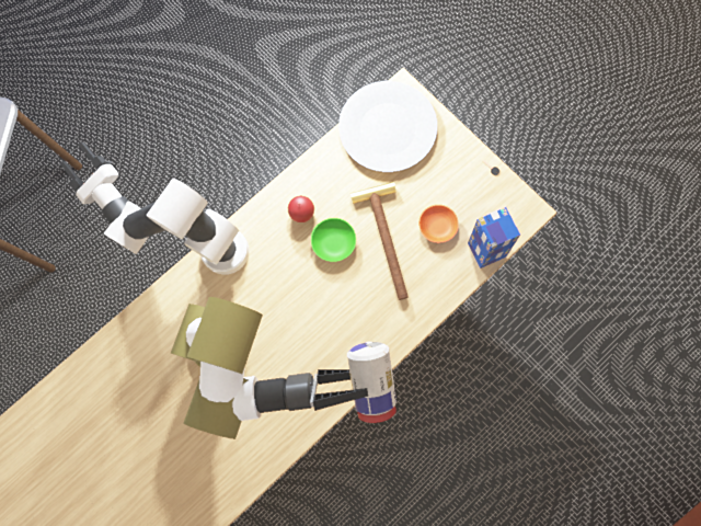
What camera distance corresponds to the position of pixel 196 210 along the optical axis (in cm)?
140.9

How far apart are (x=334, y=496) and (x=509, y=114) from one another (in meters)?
1.447

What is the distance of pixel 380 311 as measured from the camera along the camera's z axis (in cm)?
159.9

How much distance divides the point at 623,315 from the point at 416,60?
1.169 m

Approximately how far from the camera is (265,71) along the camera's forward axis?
2519mm

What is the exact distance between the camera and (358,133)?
5.601ft

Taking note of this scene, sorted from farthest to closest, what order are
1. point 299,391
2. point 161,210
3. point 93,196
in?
1. point 93,196
2. point 161,210
3. point 299,391

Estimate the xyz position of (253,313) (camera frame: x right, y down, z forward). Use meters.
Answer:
(-0.167, 0.088, 1.176)

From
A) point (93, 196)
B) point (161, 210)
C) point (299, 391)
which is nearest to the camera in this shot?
point (299, 391)

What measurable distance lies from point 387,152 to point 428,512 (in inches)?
45.21

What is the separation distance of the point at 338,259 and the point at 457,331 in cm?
77.5

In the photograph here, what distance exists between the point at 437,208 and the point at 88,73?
1608 millimetres

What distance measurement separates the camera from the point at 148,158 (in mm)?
2463

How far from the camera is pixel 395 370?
2.225 metres

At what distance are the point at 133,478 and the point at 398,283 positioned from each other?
0.744 meters

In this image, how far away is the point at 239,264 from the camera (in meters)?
1.616

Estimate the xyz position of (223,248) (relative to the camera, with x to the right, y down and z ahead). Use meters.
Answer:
(-0.280, -0.033, 1.511)

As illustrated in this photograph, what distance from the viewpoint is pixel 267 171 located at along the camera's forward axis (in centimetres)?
242.3

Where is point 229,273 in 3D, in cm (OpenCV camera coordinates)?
(-29.0, 2.5, 163.5)

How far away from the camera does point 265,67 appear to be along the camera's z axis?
252.3cm

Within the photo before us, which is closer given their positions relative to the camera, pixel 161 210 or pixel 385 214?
pixel 161 210

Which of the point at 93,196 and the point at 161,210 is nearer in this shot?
the point at 161,210
